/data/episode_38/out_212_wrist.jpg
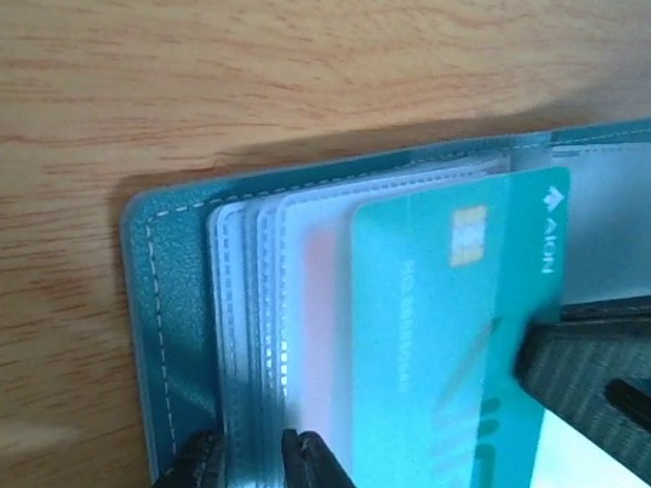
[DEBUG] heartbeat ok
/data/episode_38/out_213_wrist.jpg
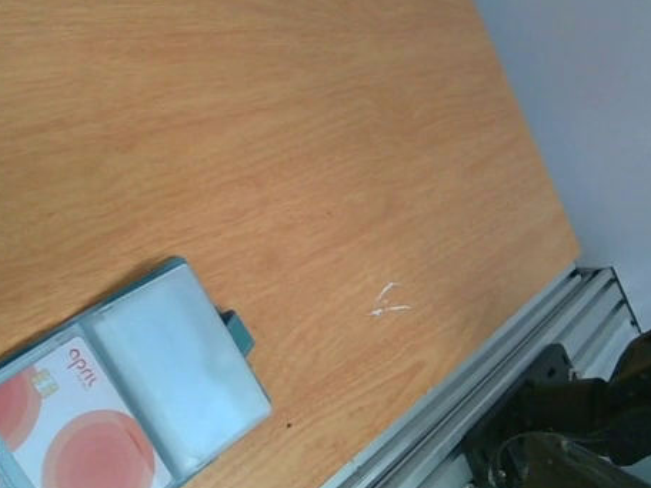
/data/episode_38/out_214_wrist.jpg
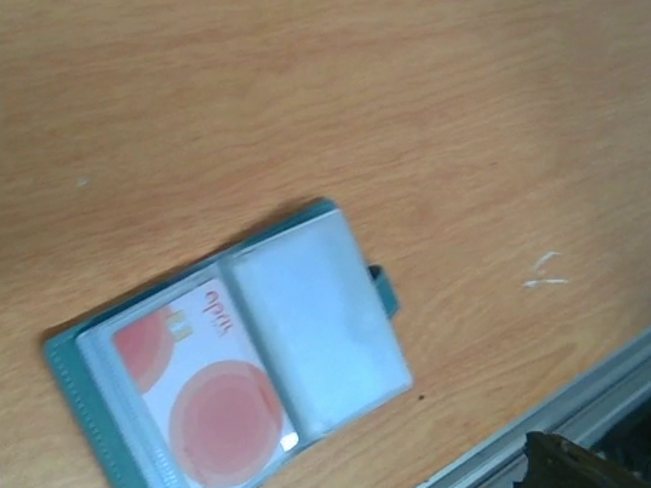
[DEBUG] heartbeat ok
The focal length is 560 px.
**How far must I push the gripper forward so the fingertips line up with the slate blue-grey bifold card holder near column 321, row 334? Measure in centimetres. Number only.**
15.0

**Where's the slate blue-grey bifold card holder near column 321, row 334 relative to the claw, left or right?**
right

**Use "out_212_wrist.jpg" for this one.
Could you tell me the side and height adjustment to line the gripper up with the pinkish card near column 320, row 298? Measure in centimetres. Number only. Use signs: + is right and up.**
[1.0, 2.8]

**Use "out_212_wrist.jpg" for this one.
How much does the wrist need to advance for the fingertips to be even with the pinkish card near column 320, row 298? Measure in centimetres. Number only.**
0.8

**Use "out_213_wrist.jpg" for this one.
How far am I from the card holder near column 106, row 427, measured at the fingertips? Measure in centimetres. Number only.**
18.7

